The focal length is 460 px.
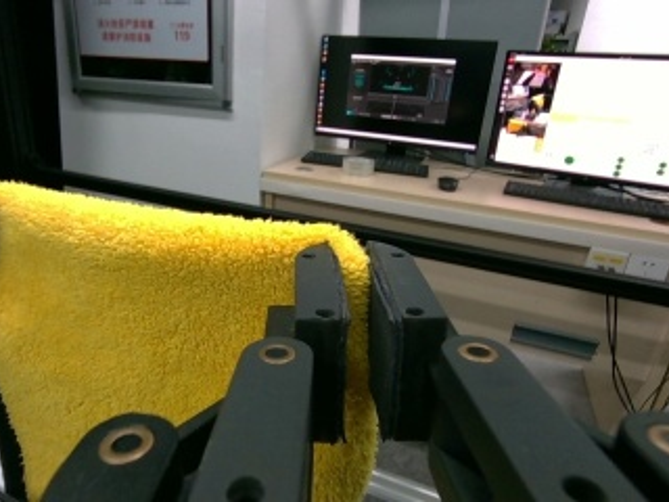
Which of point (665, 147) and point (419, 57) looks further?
point (419, 57)

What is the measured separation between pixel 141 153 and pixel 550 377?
5.677 ft

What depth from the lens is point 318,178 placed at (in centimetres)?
138.1

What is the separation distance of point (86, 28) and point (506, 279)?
1534 mm

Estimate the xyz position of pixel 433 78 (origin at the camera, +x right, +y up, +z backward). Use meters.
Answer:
(0.334, 0.584, -1.555)

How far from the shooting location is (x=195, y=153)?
4.827 feet

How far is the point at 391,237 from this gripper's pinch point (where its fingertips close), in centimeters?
90.5

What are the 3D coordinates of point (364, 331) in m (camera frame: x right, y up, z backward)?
(0.006, -0.017, -0.098)

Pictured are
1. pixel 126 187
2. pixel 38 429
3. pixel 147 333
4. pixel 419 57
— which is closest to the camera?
pixel 147 333

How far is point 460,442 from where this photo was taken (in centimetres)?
7.0

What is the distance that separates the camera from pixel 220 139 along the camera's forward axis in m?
1.422

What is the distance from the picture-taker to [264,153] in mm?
1419

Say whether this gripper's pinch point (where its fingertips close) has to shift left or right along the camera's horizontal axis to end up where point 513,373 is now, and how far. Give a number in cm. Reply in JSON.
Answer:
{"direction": "right", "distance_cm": 2.3}

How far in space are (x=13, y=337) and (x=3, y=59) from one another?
1.487 m

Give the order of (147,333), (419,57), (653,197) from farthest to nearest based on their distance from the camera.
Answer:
(419,57)
(653,197)
(147,333)

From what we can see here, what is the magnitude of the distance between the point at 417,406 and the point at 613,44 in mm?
4030

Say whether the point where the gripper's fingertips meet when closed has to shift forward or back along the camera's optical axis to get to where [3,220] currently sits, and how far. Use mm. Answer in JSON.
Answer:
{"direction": "forward", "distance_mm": 26}

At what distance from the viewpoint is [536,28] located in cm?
157.5

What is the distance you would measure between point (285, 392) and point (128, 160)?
1712mm

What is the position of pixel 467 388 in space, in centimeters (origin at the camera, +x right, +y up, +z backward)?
(1.8, -1.9, -6.3)

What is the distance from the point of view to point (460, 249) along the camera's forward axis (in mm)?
970

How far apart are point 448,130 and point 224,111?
0.757 m

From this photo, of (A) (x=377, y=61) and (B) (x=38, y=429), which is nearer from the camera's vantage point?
(B) (x=38, y=429)

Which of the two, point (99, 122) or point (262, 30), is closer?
point (262, 30)

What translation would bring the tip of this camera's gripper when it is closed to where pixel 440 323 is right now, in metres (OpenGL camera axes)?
(0.015, -0.006, 0.035)

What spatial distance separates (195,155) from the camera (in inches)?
58.01

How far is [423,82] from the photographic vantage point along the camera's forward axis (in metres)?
1.571
